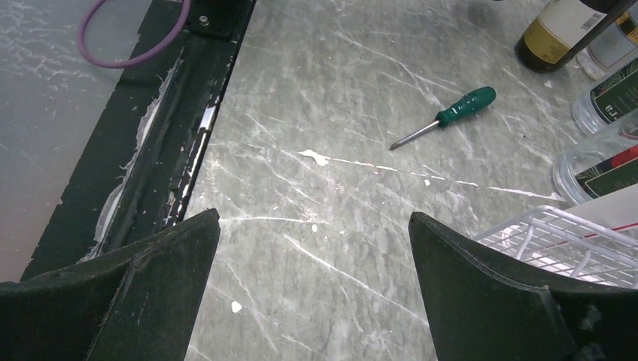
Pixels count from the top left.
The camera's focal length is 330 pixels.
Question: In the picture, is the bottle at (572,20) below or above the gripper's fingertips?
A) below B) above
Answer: B

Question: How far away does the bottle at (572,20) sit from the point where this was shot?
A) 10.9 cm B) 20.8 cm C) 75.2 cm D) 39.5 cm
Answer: D

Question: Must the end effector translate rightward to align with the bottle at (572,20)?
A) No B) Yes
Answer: B

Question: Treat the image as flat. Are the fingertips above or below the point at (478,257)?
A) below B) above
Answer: B

